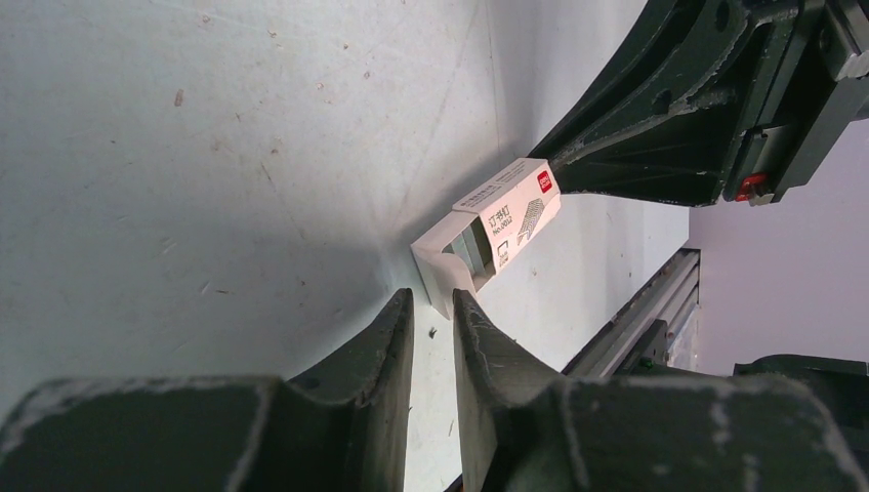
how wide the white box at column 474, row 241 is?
31 millimetres.

